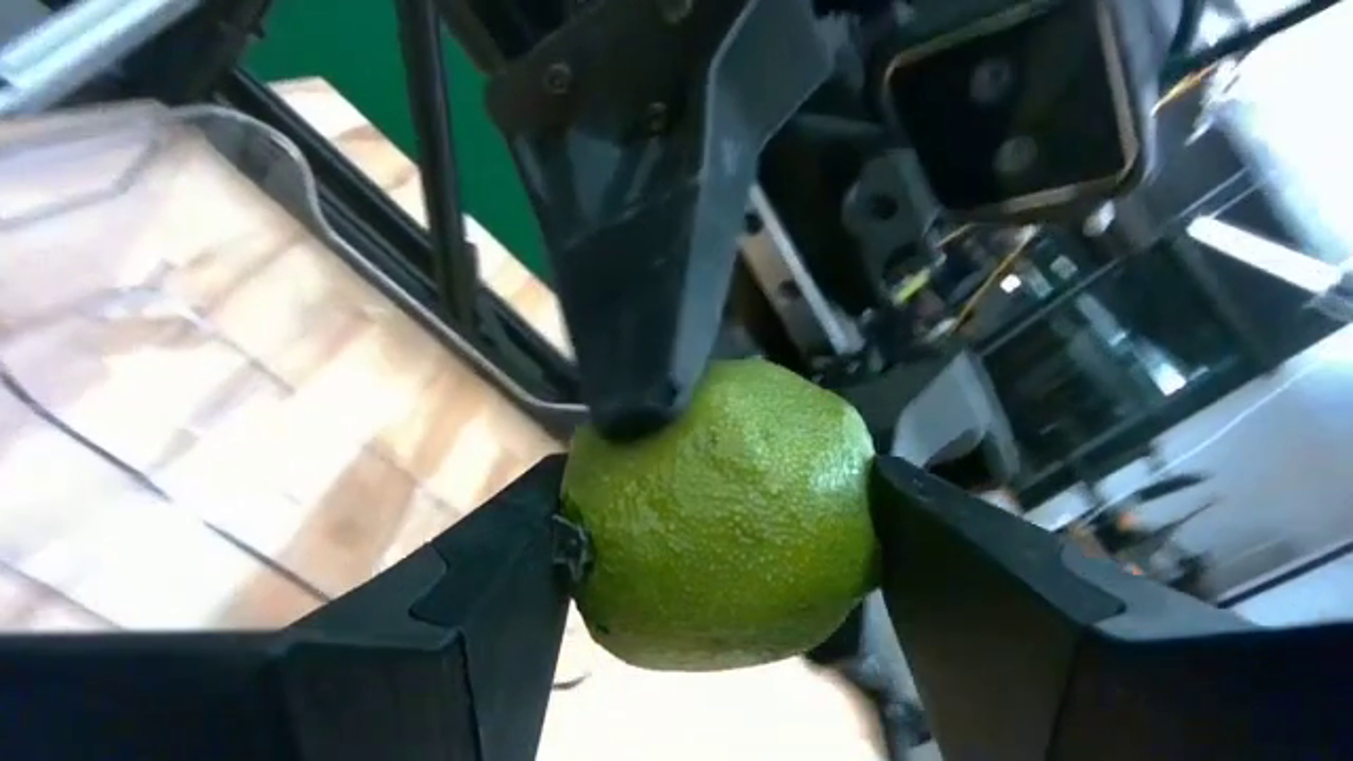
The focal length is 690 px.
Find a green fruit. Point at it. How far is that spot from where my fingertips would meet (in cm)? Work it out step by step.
Where the fingertips would meet: pixel (740, 492), depth ~ 10.9 cm
Green fruit: pixel (721, 506), depth ~ 8.3 cm
Ahead = object depth - fingertip depth = 8.3 - 10.9 = -2.6 cm
Right of the fingertips ~ -0.5 cm
Down from the fingertips ~ -0.3 cm
Straight-line distance = sqrt(ahead**2 + right**2 + down**2) = sqrt((-2.6)**2 + (-0.5)**2 + (-0.3)**2) = 2.7 cm
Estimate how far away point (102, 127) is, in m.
0.377
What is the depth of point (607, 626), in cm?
8.7
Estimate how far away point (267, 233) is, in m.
0.424
